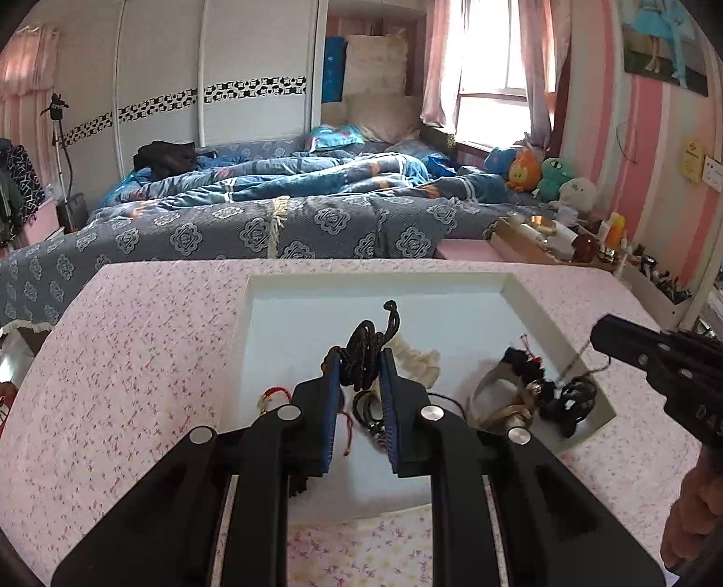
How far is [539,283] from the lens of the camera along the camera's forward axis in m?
0.402

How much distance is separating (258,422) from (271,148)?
232.5 centimetres

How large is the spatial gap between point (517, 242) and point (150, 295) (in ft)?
2.393

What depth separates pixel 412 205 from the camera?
708 millimetres

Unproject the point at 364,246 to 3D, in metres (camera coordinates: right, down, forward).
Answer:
(0.007, -0.110, 0.675)

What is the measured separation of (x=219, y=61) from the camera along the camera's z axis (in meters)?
1.599

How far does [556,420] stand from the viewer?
0.655 ft

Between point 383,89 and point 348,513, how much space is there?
2791mm

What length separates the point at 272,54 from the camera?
168.7 cm

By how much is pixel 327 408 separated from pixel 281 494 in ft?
0.115

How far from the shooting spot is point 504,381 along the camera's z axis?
24.5 centimetres

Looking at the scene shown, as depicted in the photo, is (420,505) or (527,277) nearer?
(420,505)

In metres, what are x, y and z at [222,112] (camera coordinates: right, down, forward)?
(-1.187, -1.550, 1.896)

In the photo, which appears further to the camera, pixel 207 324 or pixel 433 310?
pixel 433 310

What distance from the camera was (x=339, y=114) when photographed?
2198mm

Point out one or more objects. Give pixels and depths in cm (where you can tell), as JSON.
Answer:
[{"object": "white tray", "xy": [539, 316], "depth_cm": 29.4}, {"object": "fine chain", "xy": [572, 363]}]

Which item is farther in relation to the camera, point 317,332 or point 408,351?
point 317,332

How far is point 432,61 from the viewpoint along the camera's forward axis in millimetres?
1527
